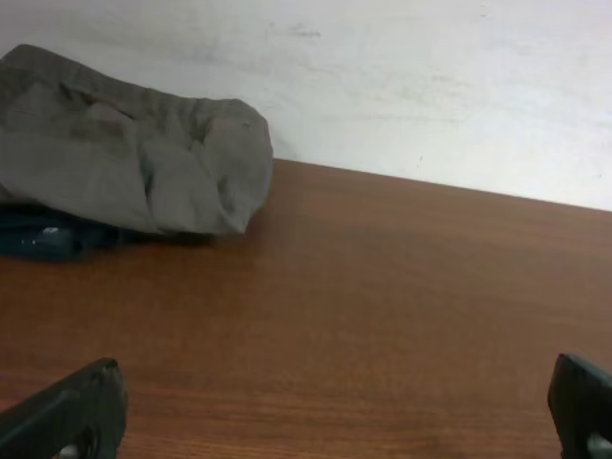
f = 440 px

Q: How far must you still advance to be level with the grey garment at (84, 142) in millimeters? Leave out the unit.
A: 287
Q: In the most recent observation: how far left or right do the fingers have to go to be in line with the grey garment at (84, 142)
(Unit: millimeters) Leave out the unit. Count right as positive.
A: -216
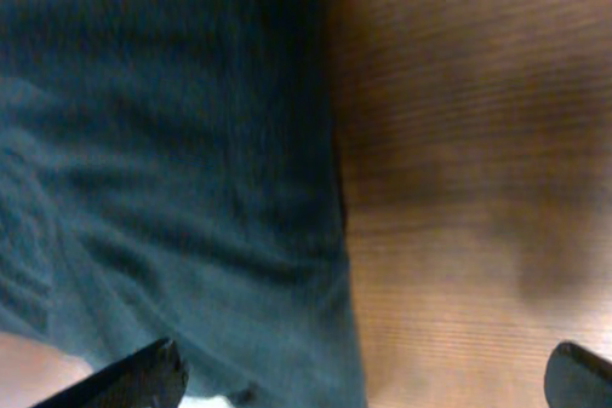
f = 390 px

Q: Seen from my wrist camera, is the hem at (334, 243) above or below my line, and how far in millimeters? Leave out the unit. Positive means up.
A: +8
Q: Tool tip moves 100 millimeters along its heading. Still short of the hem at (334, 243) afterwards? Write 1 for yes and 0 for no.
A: 0
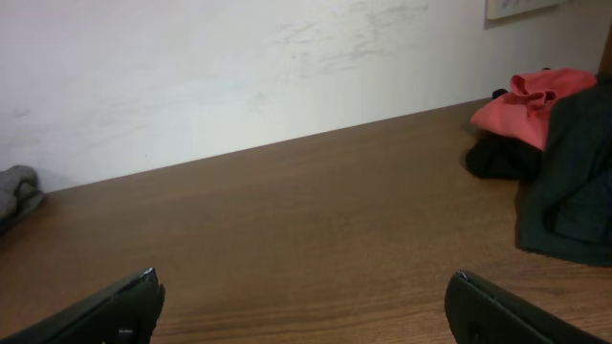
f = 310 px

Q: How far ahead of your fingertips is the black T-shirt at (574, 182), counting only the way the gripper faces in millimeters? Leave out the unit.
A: 223
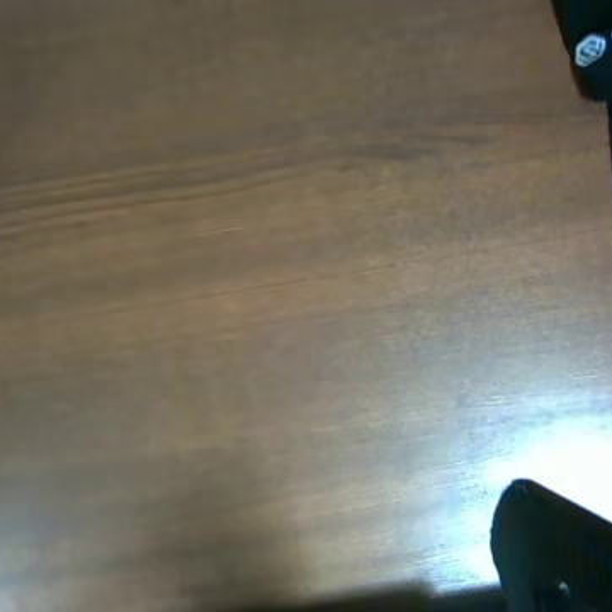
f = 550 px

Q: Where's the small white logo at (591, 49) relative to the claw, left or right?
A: right
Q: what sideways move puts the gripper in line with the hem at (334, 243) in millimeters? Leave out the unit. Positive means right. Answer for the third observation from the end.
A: -10
